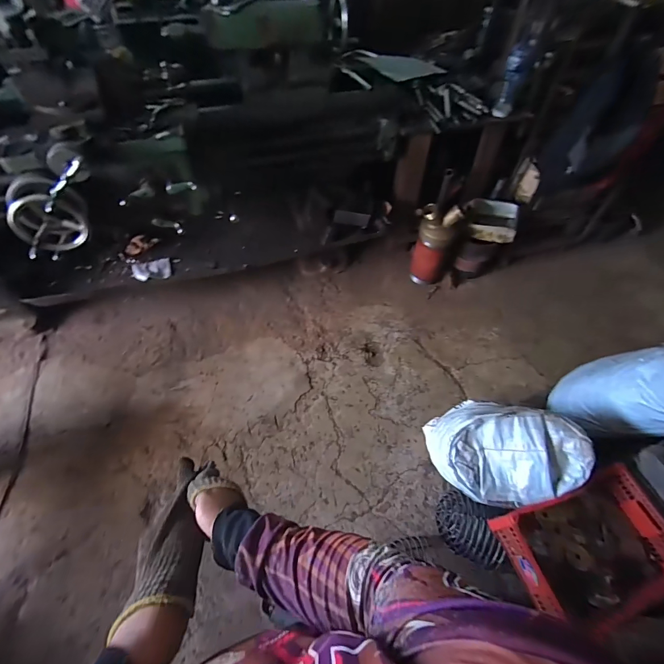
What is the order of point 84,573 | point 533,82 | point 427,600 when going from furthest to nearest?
point 533,82 > point 84,573 > point 427,600

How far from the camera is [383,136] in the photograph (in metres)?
1.48

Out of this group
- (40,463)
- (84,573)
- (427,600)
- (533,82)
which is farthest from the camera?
(533,82)

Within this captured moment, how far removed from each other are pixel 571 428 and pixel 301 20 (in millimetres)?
1576

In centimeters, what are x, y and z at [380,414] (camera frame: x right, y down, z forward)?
(20.2, 34.1, 151.5)

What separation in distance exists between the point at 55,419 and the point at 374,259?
5.503 ft

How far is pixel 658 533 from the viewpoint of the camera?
3.455ft

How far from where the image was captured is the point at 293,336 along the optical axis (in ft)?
5.65

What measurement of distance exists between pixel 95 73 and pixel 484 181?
1600mm

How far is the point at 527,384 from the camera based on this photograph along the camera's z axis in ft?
5.26

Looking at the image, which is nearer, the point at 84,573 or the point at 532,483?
the point at 532,483

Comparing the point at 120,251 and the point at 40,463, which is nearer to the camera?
the point at 40,463

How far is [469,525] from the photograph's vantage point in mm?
1193

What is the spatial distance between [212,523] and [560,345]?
5.300 feet

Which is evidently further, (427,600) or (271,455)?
(271,455)

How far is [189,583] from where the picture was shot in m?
0.45

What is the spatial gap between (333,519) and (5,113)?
1.73 metres

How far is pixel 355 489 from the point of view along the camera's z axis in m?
1.34

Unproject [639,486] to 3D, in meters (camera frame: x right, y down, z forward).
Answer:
(0.919, 0.463, 1.090)

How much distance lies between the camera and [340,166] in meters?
1.53

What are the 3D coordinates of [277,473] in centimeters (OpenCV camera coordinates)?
(-20.7, 53.3, 137.5)

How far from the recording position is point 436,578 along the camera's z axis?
302mm

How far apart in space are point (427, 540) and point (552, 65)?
1897 millimetres
